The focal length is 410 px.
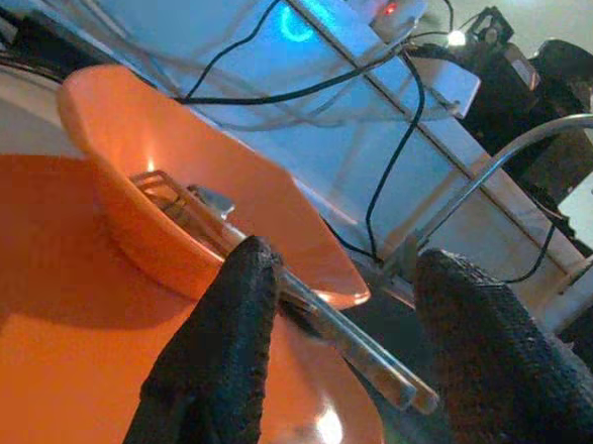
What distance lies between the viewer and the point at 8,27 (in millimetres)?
353

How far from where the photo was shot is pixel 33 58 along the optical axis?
1.050 ft

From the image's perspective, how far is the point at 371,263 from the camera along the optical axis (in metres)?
0.622

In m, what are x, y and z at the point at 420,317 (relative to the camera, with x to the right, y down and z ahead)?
(0.029, 0.022, 0.095)

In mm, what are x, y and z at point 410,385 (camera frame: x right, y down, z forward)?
(28, 41, 102)

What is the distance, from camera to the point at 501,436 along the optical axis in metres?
0.062

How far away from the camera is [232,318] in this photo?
0.070m

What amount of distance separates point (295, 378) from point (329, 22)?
393mm

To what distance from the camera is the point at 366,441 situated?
211mm

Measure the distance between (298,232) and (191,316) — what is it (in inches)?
9.03

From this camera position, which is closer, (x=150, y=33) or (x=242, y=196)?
(x=242, y=196)

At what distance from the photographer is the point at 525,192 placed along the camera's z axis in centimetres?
64.1

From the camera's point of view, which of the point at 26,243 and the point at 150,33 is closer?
the point at 26,243

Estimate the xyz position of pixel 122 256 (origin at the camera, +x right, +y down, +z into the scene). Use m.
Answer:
(-0.090, 0.018, 0.208)

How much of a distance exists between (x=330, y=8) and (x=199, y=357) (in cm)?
47.2

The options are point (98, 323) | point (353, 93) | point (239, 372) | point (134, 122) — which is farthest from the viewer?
point (353, 93)

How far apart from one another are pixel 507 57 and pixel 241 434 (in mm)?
748

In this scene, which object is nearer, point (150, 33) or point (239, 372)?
point (239, 372)

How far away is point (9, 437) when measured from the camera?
4.38 inches

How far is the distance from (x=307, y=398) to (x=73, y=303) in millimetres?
132

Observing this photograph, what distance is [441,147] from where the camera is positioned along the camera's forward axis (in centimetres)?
58.5

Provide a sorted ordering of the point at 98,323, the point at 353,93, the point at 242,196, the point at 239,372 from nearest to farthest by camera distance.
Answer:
the point at 239,372
the point at 98,323
the point at 242,196
the point at 353,93

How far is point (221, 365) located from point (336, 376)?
0.208 metres
